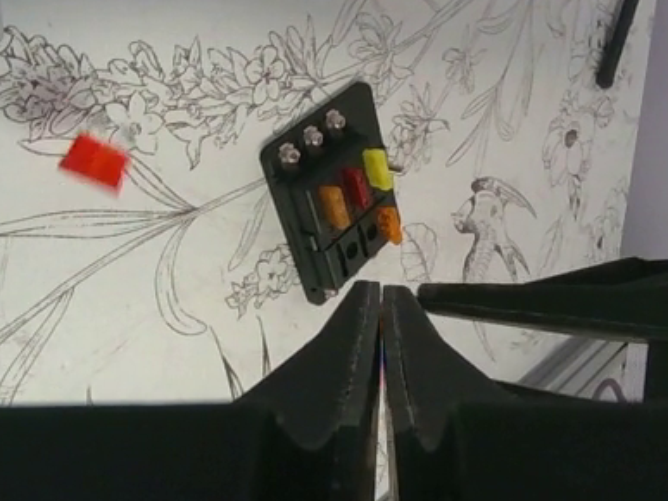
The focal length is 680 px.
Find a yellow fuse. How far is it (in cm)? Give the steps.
Location: (377, 168)
Edges: (372, 150), (384, 191)
Size in the image = √((384 − 372)² + (191 − 150)²) = 43 px
Physical size ≈ 1.9 cm
Depth = focal length × physical size / size in the image = 680 × 1.9 / 43 = 30.0 cm
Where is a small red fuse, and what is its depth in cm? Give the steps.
Location: (94, 159)
Edges: (69, 149), (125, 172)
Size in the image = √((125 − 69)² + (172 − 149)²) = 61 px
Physical size ≈ 2.0 cm
Depth = focal length × physical size / size in the image = 680 × 2.0 / 61 = 22.3 cm
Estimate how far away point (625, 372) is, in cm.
78.1
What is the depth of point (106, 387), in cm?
24.2
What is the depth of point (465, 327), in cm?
45.6
